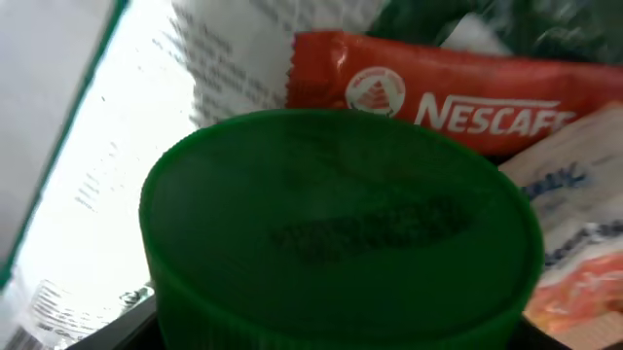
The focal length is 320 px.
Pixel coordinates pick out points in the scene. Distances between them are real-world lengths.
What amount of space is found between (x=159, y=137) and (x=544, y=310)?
128 millimetres

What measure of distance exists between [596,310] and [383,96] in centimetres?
10.1

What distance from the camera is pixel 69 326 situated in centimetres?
12.6

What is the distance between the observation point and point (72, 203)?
0.102 metres

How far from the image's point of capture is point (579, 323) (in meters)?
0.106

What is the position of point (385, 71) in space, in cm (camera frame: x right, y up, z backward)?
(1.7, 2.5, -7.5)

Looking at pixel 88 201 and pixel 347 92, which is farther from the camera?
pixel 88 201

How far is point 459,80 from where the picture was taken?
76mm

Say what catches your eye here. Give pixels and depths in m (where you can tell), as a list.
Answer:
- green lid (341,233)
- white printed pack (186,108): 0.087 m

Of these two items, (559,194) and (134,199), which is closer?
(559,194)

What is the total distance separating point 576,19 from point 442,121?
45 millimetres

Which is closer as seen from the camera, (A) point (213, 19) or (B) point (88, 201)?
(A) point (213, 19)

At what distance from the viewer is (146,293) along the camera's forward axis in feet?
0.386

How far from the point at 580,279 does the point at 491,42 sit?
0.071 m

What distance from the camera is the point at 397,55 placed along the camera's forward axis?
0.073 m

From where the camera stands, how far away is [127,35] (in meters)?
0.079

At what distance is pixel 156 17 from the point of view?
0.254ft

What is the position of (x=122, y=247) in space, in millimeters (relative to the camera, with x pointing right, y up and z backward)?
(-67, -25, -109)
